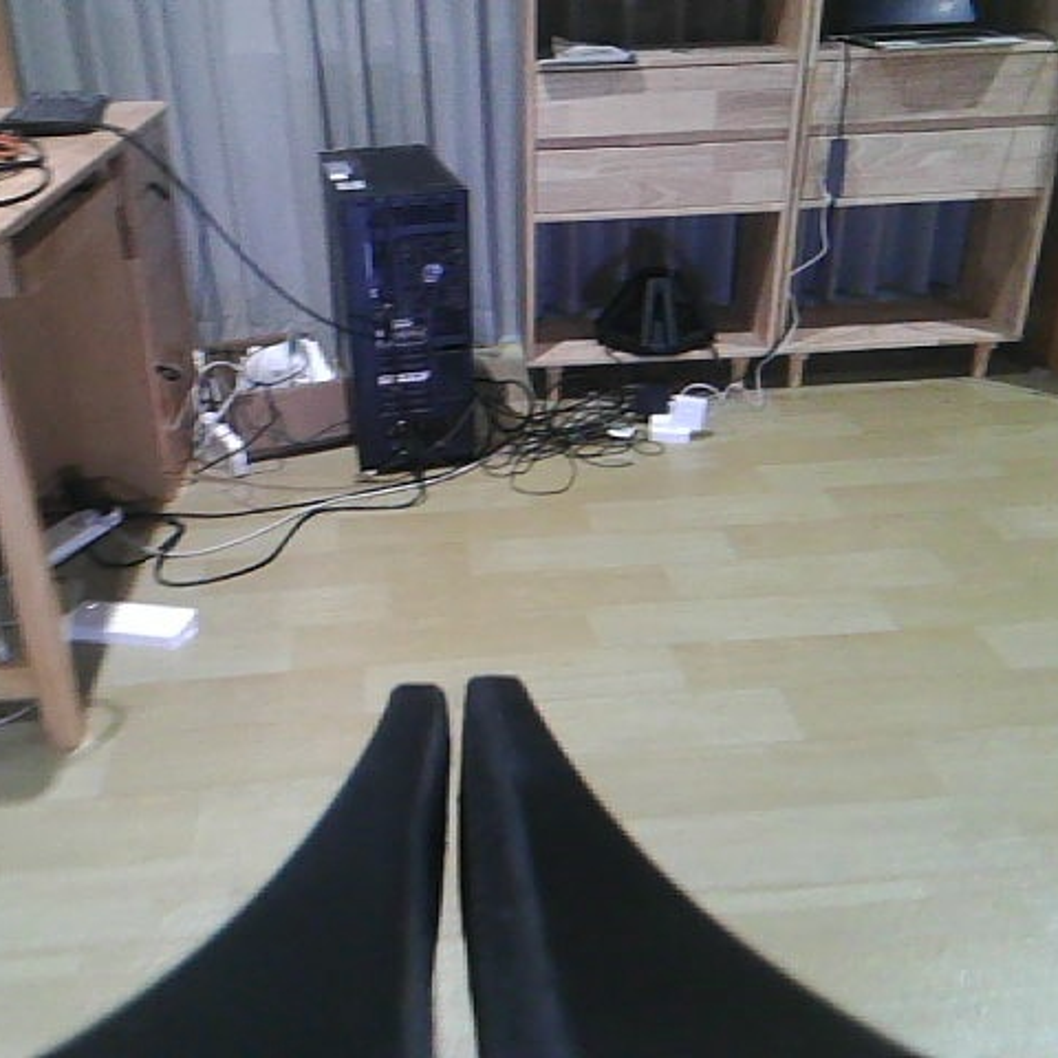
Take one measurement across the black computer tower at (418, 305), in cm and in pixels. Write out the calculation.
Actual size ~ 27.1 cm
Edges: (336, 313), (470, 301)
Size in pixels = sqrt((470 - 336)**2 + (313 - 301)**2) = 135 px
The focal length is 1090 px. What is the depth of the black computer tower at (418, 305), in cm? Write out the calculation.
Distance = focal length * actual size / size in pixels = 1090 * 27.1 / 135 = 218.8 cm
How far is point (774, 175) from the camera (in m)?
2.38
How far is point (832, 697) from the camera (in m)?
1.59
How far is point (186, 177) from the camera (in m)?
2.71
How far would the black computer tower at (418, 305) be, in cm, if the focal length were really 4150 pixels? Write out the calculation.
Distance = focal length * actual size / size in pixels = 4150 * 27.1 / 135 = 833.1 cm
